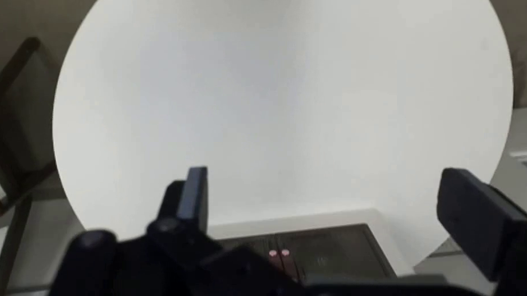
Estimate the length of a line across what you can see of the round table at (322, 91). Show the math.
True size ≈ 86.8 cm
Endpoints: (65, 59), (511, 116)
Apparent size = √((511 − 65)² + (116 − 59)²) = 450 px
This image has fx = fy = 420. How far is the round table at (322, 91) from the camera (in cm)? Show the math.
Depth = focal length × true size ÷ apparent size = 420 × 86.8 ÷ 450 = 81.0 cm
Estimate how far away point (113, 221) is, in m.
0.91
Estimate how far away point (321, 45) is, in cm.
76.8
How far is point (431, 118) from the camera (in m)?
0.84
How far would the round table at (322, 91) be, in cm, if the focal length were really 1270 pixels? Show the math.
Depth = focal length × true size ÷ apparent size = 1270 × 86.8 ÷ 450 = 245.0 cm
